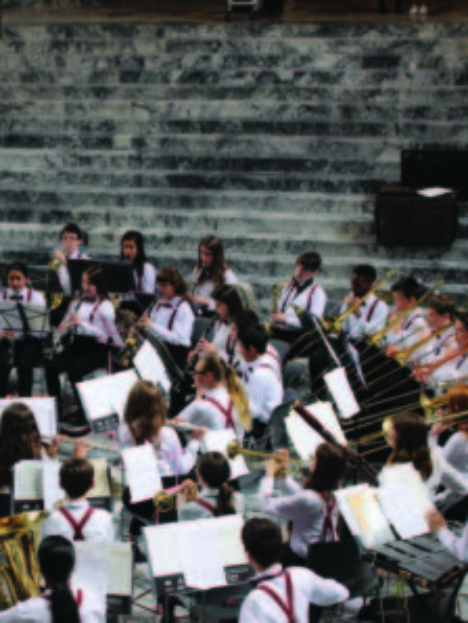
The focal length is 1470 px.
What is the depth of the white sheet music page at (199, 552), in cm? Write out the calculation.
Opposite edges: (195, 523), (206, 589)
Actual size ≈ 29.2 cm
Size in the image = √((206 - 195)² + (589 - 523)²) = 67 px
Distance = focal length · actual size / size in the image = 1470 · 29.2 / 67 = 640.7 cm
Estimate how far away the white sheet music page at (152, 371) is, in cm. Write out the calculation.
Opposite edges: (141, 344), (168, 395)
Actual size ≈ 35.4 cm
Size in the image = √((168 - 141)² + (395 - 344)²) = 58 px
Distance = focal length · actual size / size in the image = 1470 · 35.4 / 58 = 897.2 cm
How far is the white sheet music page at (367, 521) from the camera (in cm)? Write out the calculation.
Opposite edges: (353, 486), (377, 548)
Actual size ≈ 30.4 cm
Size in the image = √((377 - 353)² + (548 - 486)²) = 66 px
Distance = focal length · actual size / size in the image = 1470 · 30.4 / 66 = 677.1 cm
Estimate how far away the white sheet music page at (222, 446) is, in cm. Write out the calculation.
Opposite edges: (213, 430), (233, 478)
Actual size ≈ 28.1 cm
Size in the image = √((233 - 213)² + (478 - 430)²) = 52 px
Distance = focal length · actual size / size in the image = 1470 · 28.1 / 52 = 794.4 cm
